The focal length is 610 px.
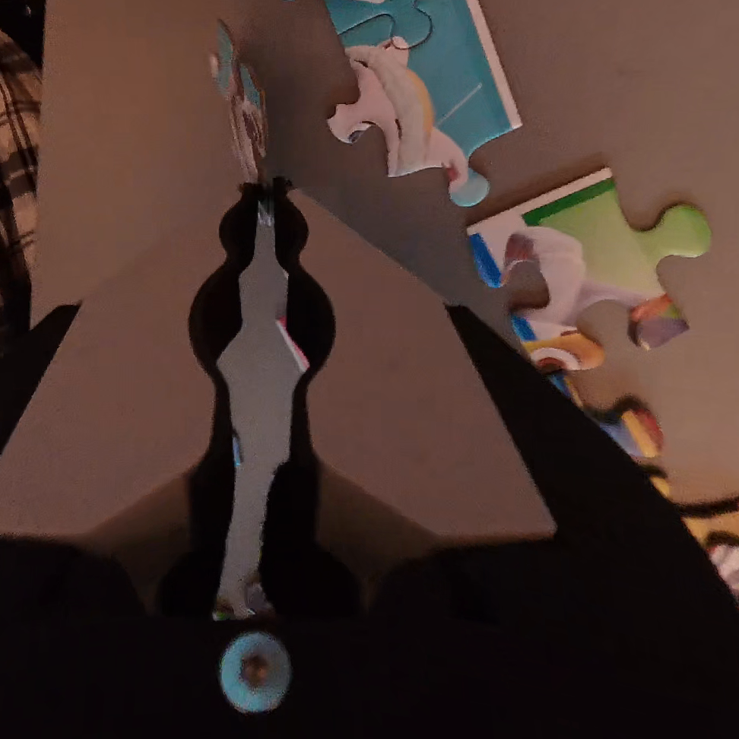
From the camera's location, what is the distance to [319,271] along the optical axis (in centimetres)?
10.1

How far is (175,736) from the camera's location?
5.0 centimetres

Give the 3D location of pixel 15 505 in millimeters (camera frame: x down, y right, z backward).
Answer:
(14, -38, -64)

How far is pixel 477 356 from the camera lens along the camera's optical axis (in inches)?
3.59

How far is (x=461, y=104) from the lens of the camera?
0.14 m

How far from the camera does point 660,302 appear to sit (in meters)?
0.15

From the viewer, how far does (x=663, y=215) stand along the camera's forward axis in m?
0.14

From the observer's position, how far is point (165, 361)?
0.270 ft

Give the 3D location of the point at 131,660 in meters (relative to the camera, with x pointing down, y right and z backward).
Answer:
(0.023, -0.020, -0.053)

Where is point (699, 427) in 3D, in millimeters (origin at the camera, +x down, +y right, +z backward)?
(9, 70, -155)

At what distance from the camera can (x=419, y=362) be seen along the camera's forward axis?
3.50 inches

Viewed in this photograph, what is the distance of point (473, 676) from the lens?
0.06 m
